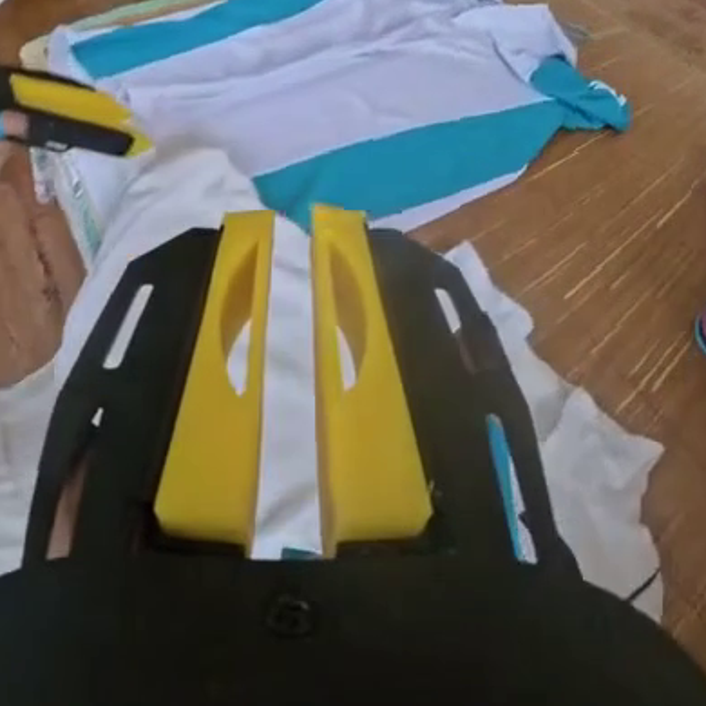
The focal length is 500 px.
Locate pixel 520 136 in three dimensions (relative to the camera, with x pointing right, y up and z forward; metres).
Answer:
(0.247, 0.296, 0.660)

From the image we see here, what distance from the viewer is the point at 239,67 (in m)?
0.656

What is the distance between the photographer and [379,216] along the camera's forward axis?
1.823 feet

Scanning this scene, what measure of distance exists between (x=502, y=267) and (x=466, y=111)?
0.930 ft

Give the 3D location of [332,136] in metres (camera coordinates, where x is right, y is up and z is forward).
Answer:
(-0.024, 0.278, 0.614)

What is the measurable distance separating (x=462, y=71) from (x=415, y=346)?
80.4cm

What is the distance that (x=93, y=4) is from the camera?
1738 millimetres

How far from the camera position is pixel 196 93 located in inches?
22.73

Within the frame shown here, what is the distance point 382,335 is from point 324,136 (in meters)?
0.593

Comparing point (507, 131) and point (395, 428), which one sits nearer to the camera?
point (395, 428)

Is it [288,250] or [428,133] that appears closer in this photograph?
[288,250]

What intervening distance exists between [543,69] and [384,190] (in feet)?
1.380

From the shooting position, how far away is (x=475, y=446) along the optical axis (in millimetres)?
76

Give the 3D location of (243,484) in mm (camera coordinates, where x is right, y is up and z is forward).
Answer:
(-15, -19, 69)

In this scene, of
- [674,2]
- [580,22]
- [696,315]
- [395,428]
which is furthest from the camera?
[674,2]

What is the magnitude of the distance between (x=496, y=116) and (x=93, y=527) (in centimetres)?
76.3

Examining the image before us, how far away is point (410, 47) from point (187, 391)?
837 millimetres

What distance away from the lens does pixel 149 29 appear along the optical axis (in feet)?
2.124

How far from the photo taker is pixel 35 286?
1145 millimetres

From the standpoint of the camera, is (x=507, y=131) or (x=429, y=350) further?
(x=507, y=131)

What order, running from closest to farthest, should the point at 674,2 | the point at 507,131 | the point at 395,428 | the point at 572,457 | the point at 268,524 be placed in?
the point at 395,428 → the point at 268,524 → the point at 572,457 → the point at 507,131 → the point at 674,2

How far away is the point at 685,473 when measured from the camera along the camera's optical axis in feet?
1.563

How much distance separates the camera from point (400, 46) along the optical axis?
72.9 centimetres
